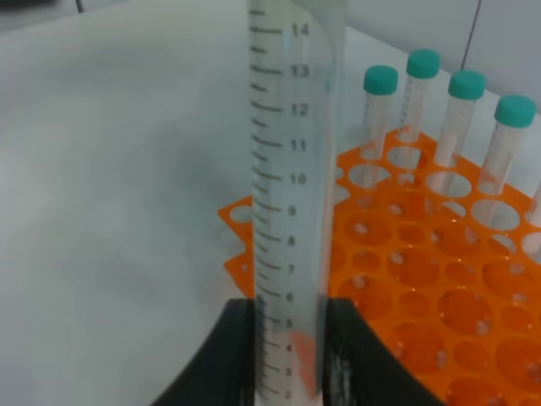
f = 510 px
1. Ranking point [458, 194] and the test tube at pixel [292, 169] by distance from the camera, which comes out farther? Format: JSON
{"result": "point [458, 194]"}
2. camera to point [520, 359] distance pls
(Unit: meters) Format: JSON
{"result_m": 0.095}
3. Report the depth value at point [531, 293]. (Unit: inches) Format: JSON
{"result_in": 11.5}
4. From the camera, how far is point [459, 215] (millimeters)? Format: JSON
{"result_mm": 333}
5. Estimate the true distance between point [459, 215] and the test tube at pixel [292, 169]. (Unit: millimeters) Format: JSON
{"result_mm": 269}
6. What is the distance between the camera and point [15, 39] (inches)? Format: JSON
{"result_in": 24.4}
